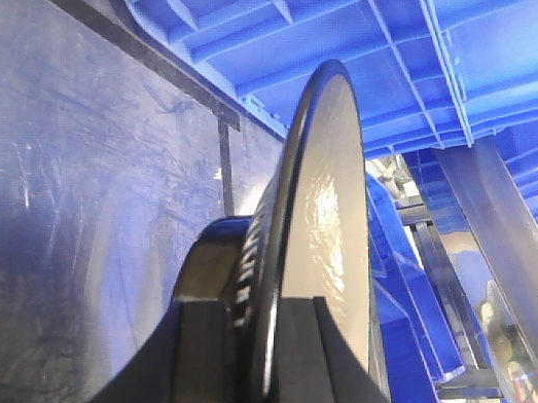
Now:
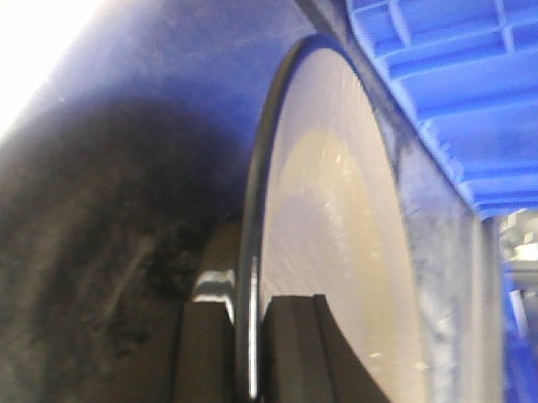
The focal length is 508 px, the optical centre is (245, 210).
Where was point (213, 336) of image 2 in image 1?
on the gripper
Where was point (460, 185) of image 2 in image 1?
hidden
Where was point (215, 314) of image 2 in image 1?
on the gripper
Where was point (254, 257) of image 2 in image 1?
moved
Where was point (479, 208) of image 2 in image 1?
hidden
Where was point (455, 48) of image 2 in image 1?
[242, 26]
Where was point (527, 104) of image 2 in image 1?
hidden
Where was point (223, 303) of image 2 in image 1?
on the gripper
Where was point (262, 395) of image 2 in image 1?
on the gripper
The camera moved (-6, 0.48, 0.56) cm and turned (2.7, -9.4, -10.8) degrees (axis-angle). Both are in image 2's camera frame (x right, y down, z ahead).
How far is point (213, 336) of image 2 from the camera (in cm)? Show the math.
Match in image 1: it moves with the camera, so can't triangulate
Estimated depth ~ 9.3 cm
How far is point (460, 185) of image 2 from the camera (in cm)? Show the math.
Match in image 1: hidden, so can't triangulate
Estimated depth ~ 53.3 cm
